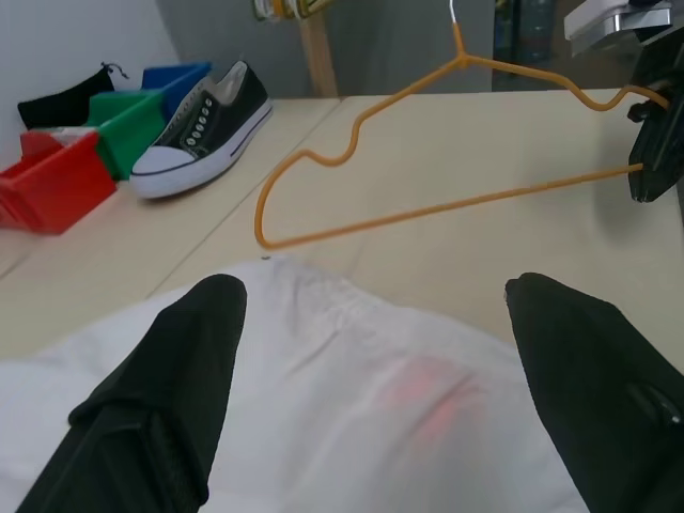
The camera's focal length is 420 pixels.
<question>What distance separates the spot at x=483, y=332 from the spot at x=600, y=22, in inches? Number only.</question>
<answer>7.4</answer>
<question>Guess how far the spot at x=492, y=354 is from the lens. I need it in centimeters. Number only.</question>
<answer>23.6</answer>
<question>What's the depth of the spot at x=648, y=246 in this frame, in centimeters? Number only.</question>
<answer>28.6</answer>
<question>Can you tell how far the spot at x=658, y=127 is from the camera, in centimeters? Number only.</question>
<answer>24.9</answer>
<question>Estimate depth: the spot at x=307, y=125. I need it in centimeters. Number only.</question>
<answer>55.8</answer>
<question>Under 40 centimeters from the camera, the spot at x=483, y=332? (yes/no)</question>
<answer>Yes.</answer>
